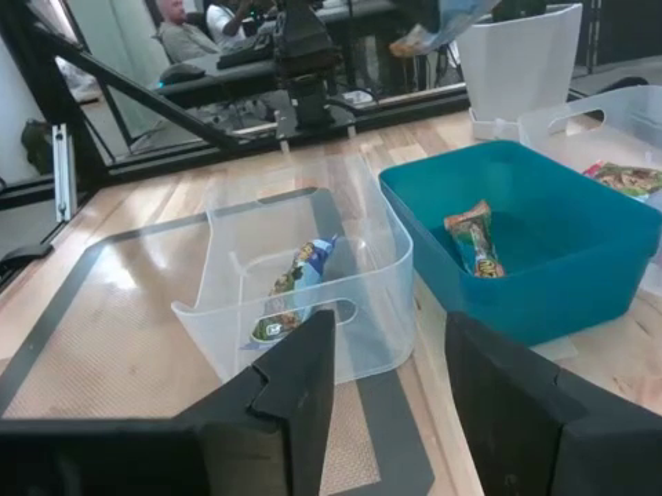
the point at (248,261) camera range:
17.0 in
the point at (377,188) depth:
13.7 in
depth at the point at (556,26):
19.6 in
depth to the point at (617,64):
142.7 in
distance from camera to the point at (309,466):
3.0 in
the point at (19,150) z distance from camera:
132.4 in
